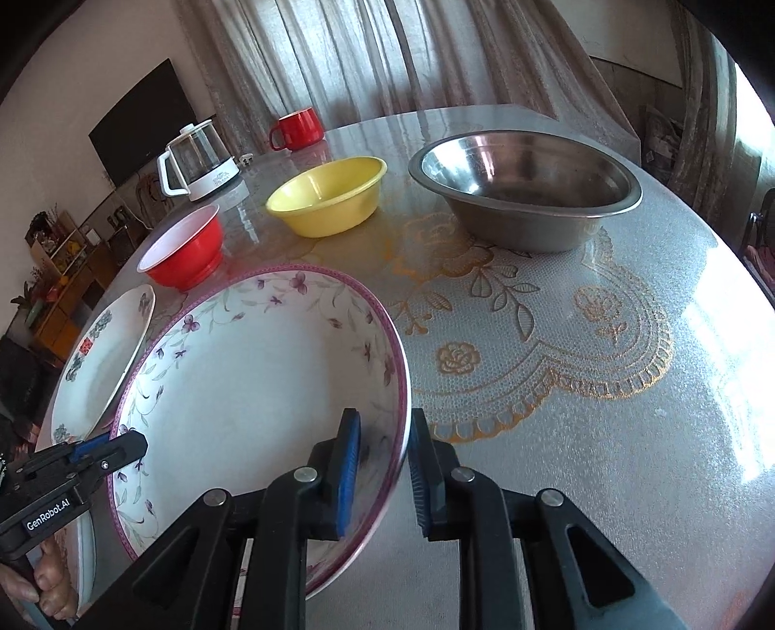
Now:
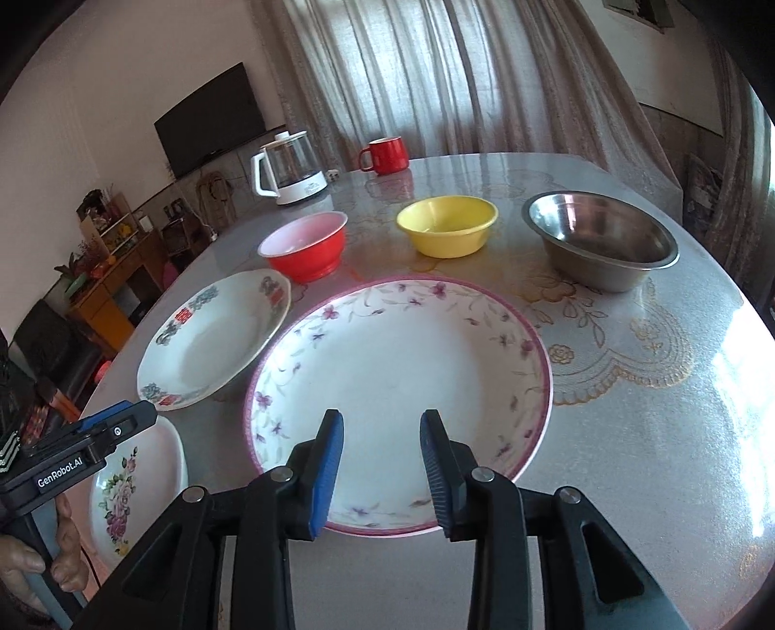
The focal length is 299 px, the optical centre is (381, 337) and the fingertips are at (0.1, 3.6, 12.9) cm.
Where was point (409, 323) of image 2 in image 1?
[268, 330]
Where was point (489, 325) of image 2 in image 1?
[354, 328]
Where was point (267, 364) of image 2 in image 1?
[131, 393]
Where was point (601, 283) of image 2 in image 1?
[529, 242]
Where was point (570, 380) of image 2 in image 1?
[468, 400]
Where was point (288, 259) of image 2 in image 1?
[162, 269]
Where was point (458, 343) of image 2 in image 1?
[318, 356]
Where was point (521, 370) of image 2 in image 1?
[380, 403]
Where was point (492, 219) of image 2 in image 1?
[373, 179]
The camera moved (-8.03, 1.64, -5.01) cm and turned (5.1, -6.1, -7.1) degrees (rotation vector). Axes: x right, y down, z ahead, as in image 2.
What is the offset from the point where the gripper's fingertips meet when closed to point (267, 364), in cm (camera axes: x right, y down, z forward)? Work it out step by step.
Same point in image 1: (131, 393)
Lens distortion: too large to triangulate
Depth ≈ 21.2 cm
Right of the camera ≈ -8.5 cm
Down from the camera ≈ 2.0 cm
Offset = (right, down, depth) - fingertips = (-8.5, 2.0, 21.2) - (0.1, 3.6, 12.9) = (-8.6, -1.6, 8.3) cm
Between the fingers? no
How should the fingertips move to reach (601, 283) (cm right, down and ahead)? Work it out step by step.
Same point in image 1: (529, 242)
Lens distortion: too large to triangulate
Depth ≈ 20.5 cm
Right of the camera ≈ 19.2 cm
Down from the camera ≈ -4.7 cm
Offset = (right, down, depth) - fingertips = (19.2, -4.7, 20.5) - (0.1, 3.6, 12.9) = (19.1, -8.3, 7.6) cm
Between the fingers? no
